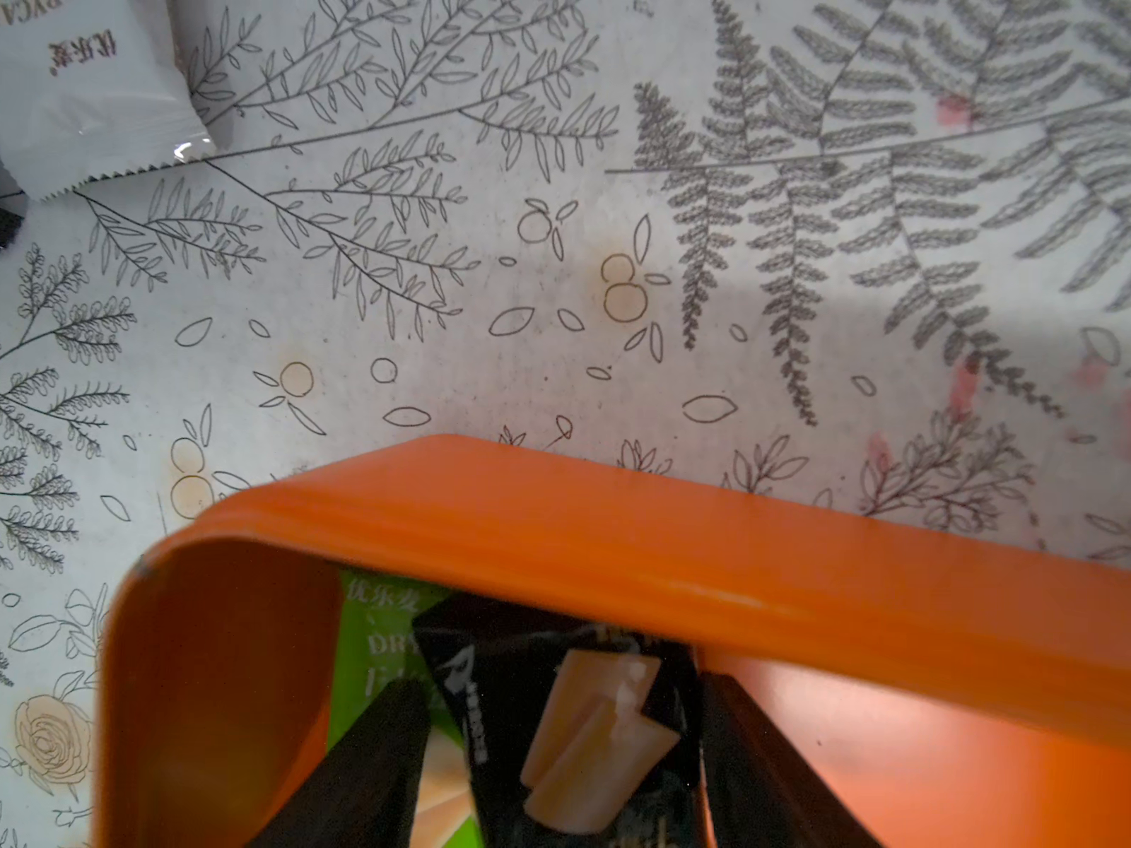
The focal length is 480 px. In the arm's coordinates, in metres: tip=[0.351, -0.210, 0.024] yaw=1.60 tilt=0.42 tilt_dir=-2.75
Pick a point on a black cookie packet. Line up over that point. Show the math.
Black cookie packet: at (570, 696)
Going straight down, the gripper lands at: (553, 697)
Gap right in the image ≈ 0.005 m
Gap up in the image ≈ 0.009 m
Image right, in the arm's axes = (cos(yaw), sin(yaw)) = (cos(1.60), sin(1.60)) = (-0.029, 1.000)
Image up, in the arm's axes = (-sin(yaw), cos(yaw)) = (-1.000, -0.029)
Move = gap right * image right + gap up * image up = 0.005 * (-0.029, 1.000) + 0.009 * (-1.000, -0.029) = (-0.009, 0.005) m
Goal = tip + move = (0.351, -0.210) + (-0.009, 0.005) = (0.342, -0.205) m
Distance to move = sqrt((-0.009)^2 + 0.005^2) = 0.010 m
Lined up to begin with (within 0.02 m)? 0.010 < 0.02, so yes
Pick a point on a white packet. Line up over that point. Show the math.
White packet: at (80, 86)
Going straight down, the gripper lands at: (553, 697)
Gap right in the image ≈ -0.100 m
Gap up in the image ≈ 0.117 m
Image right, in the arm's axes = (cos(yaw), sin(yaw)) = (cos(1.60), sin(1.60)) = (-0.029, 1.000)
Image up, in the arm's axes = (-sin(yaw), cos(yaw)) = (-1.000, -0.029)
Move = gap right * image right + gap up * image up = -0.100 * (-0.029, 1.000) + 0.117 * (-1.000, -0.029) = (-0.114, -0.103) m
Goal = tip + move = (0.351, -0.210) + (-0.114, -0.103) = (0.237, -0.313) m
Distance to move = sqrt((-0.114)^2 + (-0.103)^2) = 0.154 m
Lined up to begin with (within 0.02 m)? 0.154 >= 0.02, so no
